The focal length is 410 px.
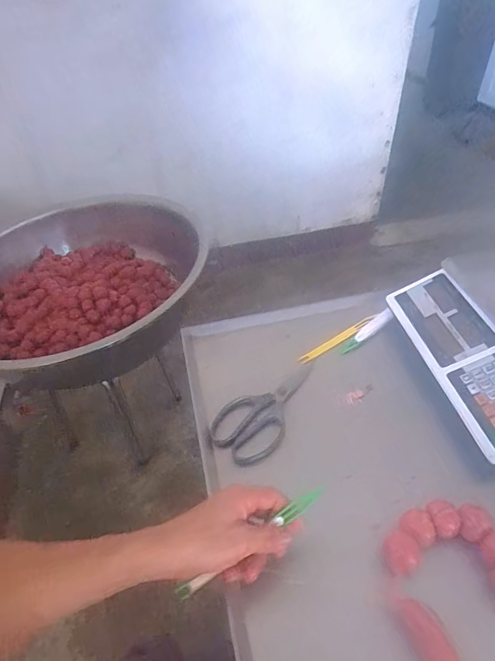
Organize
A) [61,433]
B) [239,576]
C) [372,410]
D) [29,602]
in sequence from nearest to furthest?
[29,602] → [239,576] → [372,410] → [61,433]

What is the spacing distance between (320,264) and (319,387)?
1493 millimetres

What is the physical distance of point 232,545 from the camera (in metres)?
0.370

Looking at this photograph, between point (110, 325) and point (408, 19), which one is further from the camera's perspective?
point (408, 19)

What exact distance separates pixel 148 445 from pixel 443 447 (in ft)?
3.672

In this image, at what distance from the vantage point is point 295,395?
23.94 inches

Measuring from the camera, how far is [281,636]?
514mm

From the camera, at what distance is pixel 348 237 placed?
6.986ft

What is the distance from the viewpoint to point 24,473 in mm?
1328

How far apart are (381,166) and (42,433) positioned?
186.6 centimetres

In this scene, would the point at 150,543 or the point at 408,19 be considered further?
the point at 408,19

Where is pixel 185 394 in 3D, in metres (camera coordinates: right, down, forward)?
(-0.236, 0.240, 1.552)

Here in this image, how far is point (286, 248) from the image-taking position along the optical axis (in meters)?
2.028

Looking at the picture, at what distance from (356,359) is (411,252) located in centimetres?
172.3

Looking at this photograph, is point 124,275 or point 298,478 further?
point 124,275

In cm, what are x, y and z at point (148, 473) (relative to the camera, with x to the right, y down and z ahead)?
(-32.5, 46.8, 134.7)

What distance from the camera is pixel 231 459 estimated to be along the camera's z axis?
54.8 cm

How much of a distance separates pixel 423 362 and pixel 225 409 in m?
0.301

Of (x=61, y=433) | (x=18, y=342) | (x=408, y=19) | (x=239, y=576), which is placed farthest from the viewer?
(x=408, y=19)

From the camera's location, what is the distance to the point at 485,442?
1.671 feet

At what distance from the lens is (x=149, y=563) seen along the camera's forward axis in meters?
0.363

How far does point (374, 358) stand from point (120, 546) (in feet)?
1.459

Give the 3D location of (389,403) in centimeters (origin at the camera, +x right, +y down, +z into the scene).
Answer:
(20.4, 10.5, 58.8)
